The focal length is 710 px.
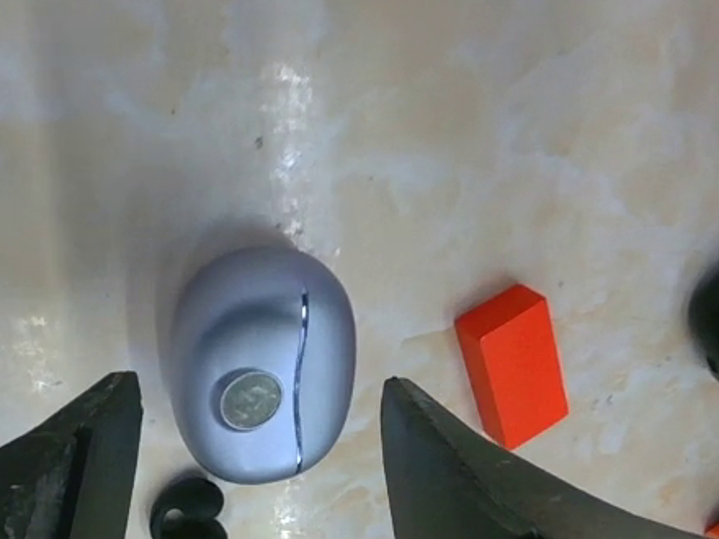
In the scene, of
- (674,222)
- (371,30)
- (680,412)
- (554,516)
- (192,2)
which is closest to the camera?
(554,516)

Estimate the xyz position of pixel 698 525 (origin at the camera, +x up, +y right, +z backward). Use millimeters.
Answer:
(-117, 152, -339)

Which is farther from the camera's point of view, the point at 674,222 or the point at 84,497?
the point at 674,222

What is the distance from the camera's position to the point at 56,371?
0.555ft

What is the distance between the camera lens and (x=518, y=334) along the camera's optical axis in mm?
222

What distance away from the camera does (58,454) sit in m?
0.091

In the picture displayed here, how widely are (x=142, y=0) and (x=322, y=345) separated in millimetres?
88

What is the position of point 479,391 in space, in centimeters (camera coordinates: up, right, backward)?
(-4.0, 3.8, -23.5)

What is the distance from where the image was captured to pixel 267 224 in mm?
183

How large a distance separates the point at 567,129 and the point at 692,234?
0.074m

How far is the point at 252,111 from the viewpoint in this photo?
0.170 m

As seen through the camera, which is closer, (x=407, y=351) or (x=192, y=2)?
(x=192, y=2)

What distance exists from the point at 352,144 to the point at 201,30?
0.160ft

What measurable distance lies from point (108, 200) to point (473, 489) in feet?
0.367

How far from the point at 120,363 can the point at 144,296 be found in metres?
0.020

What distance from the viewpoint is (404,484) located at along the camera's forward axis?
4.77 inches

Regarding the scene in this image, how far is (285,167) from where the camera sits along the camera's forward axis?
18.0 centimetres

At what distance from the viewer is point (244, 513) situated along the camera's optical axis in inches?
8.43

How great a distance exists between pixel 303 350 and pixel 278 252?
0.024m

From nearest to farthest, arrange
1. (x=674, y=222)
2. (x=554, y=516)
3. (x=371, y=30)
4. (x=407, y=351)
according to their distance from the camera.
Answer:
(x=554, y=516) → (x=371, y=30) → (x=407, y=351) → (x=674, y=222)

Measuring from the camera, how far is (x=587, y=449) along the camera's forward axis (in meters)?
0.280

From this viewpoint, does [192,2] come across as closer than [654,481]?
Yes

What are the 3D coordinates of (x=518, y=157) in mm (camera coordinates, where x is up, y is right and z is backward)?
(32, 45, -214)
